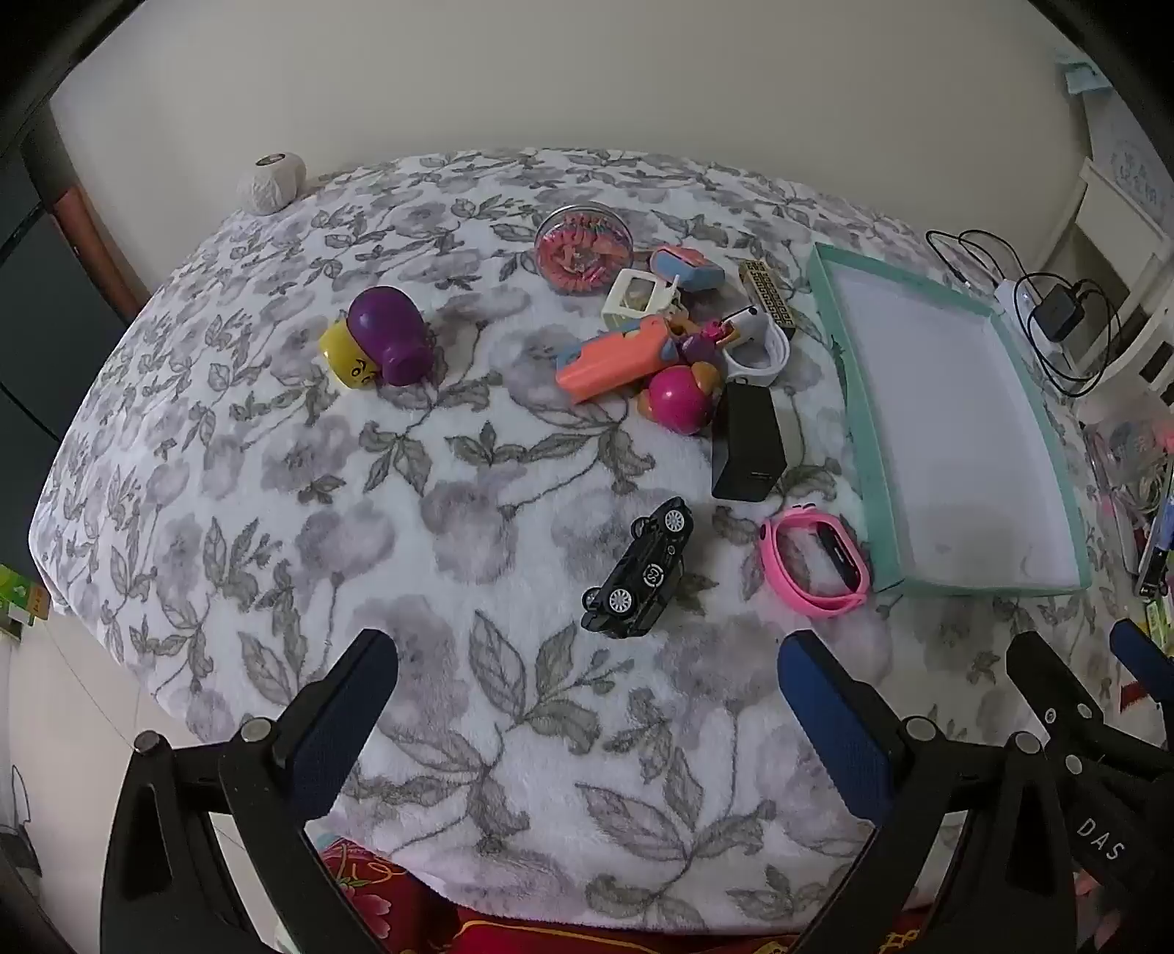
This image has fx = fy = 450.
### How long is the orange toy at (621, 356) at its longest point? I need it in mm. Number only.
71

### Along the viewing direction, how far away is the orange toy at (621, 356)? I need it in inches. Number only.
9.6

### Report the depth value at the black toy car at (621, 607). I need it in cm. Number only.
18.6

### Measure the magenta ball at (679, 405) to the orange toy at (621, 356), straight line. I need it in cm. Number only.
4.3

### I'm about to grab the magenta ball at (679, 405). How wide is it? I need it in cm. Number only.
2.9

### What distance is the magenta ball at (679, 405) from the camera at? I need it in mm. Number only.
233

